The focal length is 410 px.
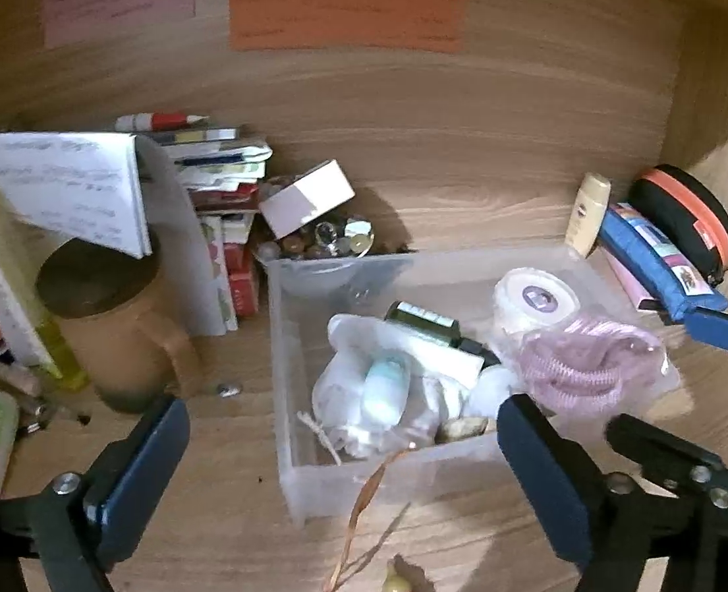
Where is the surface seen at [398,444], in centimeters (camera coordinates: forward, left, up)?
(20.7, -1.9, -7.9)

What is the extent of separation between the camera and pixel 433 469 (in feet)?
0.634

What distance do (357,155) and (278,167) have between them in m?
0.076

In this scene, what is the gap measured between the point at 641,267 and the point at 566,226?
129mm

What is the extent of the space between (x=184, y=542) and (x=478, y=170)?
16.37 inches

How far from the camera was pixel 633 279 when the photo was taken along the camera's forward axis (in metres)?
0.381

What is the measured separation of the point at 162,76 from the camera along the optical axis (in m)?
0.280

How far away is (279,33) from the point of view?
11.12 inches

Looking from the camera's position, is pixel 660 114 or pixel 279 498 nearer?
pixel 279 498

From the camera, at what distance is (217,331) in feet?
1.061

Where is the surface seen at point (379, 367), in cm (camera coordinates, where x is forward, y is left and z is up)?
(23.2, -0.9, -4.1)

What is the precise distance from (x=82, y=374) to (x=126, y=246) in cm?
15.1

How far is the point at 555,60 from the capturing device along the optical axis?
33.1cm

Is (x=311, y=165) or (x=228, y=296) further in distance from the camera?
(x=311, y=165)

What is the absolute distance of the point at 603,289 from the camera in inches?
11.14

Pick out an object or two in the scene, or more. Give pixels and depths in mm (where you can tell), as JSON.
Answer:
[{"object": "clear bag", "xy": [586, 362]}, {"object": "dark bottle", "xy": [423, 319], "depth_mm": 287}, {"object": "clear plastic bin", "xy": [291, 387]}, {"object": "brown mug", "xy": [120, 322], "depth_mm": 199}, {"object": "round white tub", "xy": [534, 296], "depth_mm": 275}]

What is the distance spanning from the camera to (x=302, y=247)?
0.320 metres

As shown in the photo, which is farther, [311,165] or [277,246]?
[311,165]
